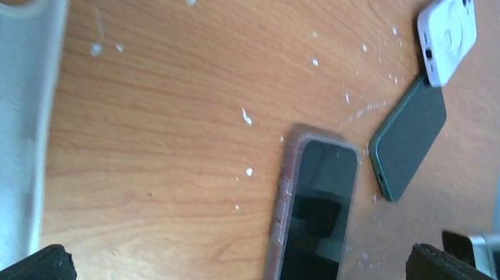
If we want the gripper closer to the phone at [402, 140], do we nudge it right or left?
Right
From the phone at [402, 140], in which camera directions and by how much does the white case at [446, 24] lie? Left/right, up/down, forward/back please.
Right 5.8cm, up 11.7cm and forward 2.7cm
